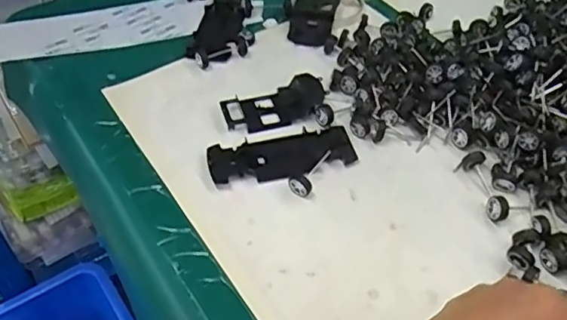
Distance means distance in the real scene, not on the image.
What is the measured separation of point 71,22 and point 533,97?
487 mm

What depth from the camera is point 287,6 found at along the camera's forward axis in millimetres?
659

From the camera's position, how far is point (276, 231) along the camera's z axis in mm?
448

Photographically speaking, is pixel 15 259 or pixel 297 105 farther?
pixel 15 259

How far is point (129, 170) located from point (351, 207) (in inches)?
7.53

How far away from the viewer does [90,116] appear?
1.794 ft

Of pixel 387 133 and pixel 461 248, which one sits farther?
pixel 387 133

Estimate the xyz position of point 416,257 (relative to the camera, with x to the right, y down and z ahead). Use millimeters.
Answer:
(101, 74, 437)

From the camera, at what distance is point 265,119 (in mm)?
535

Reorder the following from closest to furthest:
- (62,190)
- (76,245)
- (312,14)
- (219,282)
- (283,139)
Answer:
(219,282) → (283,139) → (312,14) → (62,190) → (76,245)

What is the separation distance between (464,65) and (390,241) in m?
0.20

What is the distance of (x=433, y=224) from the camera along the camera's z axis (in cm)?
45.4

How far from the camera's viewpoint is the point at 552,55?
0.53 meters

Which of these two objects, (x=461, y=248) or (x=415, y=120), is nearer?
(x=461, y=248)

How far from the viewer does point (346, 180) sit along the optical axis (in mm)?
486

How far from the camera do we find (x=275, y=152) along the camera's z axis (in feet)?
1.65

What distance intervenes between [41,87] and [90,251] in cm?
49.2

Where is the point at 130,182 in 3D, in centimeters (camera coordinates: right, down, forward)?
(-12.8, 1.9, 48.3)

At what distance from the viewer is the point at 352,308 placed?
1.327 ft

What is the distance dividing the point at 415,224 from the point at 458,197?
1.86 inches

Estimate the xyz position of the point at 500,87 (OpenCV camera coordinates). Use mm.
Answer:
(194, -65, 517)

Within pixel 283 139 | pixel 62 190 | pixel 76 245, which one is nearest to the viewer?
pixel 283 139

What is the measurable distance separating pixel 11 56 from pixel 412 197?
0.43m
